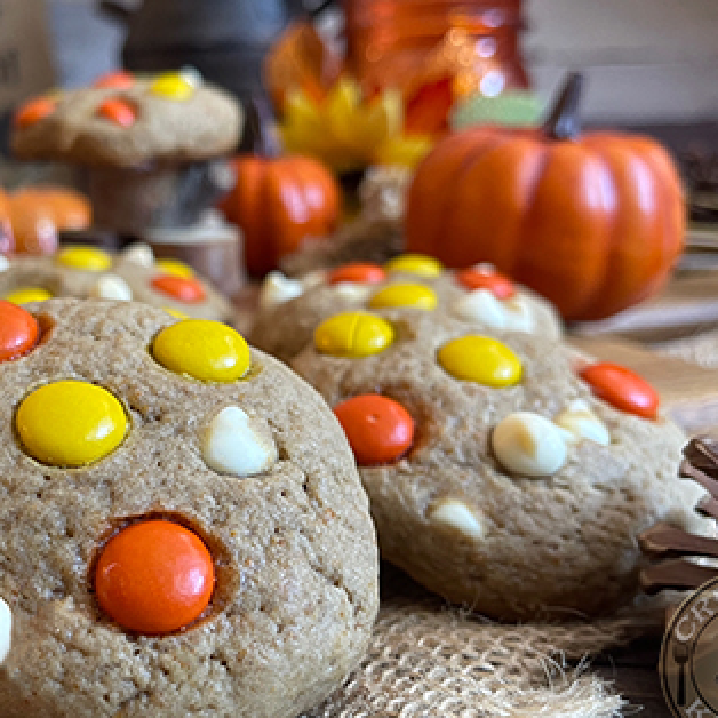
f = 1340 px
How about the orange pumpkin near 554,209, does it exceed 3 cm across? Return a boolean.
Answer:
True
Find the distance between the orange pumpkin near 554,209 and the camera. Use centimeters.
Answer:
29 cm
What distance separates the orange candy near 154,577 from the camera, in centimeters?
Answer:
14 cm
